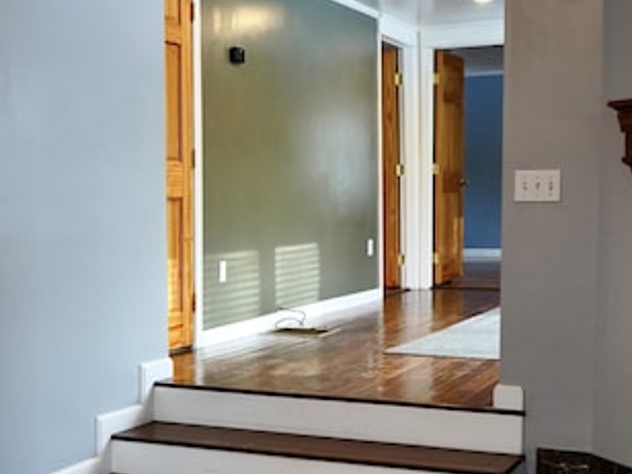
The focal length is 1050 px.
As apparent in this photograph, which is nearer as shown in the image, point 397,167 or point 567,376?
point 567,376

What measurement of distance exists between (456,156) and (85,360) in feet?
18.7

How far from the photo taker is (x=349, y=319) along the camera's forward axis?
6935 mm

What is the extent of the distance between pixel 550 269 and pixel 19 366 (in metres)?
1.99

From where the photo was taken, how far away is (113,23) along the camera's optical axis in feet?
14.0

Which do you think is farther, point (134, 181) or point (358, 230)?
point (358, 230)

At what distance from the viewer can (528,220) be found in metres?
3.94

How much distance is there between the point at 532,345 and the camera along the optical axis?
3.95 m

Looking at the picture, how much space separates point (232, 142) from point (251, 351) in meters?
1.31

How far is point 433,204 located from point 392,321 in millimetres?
2239

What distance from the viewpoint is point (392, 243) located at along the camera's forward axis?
8.75 m

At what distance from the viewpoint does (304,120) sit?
274 inches

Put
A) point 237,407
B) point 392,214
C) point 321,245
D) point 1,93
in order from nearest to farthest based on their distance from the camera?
1. point 1,93
2. point 237,407
3. point 321,245
4. point 392,214

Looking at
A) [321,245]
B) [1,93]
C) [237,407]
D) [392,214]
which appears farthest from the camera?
[392,214]

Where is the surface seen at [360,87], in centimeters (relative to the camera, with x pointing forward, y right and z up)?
(779, 32, 109)

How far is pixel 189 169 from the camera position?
18.4 ft

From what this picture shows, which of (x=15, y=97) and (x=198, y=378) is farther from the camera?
(x=198, y=378)

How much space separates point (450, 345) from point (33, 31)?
2.89 metres

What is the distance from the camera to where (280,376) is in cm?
477

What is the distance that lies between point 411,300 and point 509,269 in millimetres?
4055

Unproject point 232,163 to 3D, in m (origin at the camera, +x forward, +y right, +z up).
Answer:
(6.09, -0.48, 0.43)

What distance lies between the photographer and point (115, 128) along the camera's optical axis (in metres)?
4.30

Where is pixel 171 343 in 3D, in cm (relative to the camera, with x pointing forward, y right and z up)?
(549, -77, -57)
